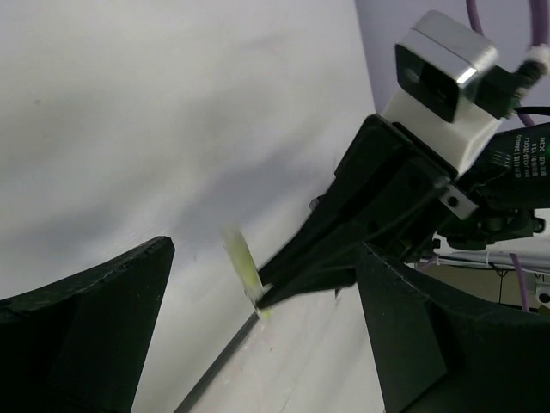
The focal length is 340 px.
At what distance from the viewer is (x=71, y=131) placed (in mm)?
241

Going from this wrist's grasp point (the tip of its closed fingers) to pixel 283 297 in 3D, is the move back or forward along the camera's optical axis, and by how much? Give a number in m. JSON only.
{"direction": "forward", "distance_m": 0.054}

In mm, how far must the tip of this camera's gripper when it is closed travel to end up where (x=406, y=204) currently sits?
86

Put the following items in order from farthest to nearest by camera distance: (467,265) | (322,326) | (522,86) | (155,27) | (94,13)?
(467,265)
(322,326)
(155,27)
(94,13)
(522,86)

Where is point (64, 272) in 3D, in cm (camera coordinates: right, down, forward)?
(-14.9, 4.4, 23.7)

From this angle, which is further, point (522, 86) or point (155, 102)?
point (155, 102)

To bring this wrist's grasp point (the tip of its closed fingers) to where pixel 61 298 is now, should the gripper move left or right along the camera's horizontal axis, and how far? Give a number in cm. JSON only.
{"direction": "left", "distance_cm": 4.6}

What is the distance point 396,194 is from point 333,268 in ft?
0.189

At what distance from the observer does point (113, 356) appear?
0.100 meters

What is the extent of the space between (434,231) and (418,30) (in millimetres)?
114

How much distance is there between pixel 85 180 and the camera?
0.248 metres

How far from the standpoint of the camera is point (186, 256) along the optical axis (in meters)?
0.323

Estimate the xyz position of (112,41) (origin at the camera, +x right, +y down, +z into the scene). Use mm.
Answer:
(-129, -133, 264)

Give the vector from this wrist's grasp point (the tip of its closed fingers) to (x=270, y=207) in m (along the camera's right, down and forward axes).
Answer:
(0.000, -0.019, 0.278)

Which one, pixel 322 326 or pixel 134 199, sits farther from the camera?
pixel 322 326

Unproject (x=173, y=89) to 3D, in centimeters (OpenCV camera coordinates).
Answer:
(-9.4, -11.1, 31.0)

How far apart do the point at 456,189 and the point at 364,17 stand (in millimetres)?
614

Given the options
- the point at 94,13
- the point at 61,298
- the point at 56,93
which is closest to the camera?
the point at 61,298

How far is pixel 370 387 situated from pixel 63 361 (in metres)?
0.749

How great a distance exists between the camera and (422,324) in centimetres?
8.1

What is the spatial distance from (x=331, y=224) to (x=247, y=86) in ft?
0.833

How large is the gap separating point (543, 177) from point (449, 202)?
7.1cm

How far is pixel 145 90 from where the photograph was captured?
28.7cm

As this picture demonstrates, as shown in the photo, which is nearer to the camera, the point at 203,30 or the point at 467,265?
the point at 203,30

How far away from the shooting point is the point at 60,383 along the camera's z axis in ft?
0.249

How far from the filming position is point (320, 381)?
1.739 ft

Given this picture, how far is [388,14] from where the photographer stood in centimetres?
64.5
